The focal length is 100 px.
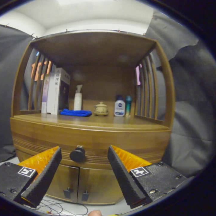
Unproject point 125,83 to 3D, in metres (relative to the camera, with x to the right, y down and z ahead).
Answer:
(0.119, -0.179, 0.612)

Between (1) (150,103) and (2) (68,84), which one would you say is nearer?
(1) (150,103)

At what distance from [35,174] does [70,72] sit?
663 millimetres

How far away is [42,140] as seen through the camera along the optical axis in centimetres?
22.1

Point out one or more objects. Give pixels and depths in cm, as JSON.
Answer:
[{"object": "wooden drawer", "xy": [89, 141], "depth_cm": 23.3}, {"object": "drawer knob", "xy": [77, 154], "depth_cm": 19.0}]

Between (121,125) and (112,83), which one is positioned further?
(112,83)

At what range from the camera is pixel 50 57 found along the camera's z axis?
411 millimetres

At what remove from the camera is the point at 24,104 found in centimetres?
89.5

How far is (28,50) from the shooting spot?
0.777 feet

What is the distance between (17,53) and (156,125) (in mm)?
1627

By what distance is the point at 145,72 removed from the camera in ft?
1.423

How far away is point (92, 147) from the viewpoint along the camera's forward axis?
23.3 cm

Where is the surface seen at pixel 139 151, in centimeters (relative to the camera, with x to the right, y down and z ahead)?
(10.0, 14.1, 24.5)

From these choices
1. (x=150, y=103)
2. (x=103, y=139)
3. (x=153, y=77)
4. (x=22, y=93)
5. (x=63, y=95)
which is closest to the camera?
(x=103, y=139)

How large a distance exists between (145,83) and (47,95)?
50.4 centimetres

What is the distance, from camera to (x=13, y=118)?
0.697ft

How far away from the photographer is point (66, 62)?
0.520 meters

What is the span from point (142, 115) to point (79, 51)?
501 mm
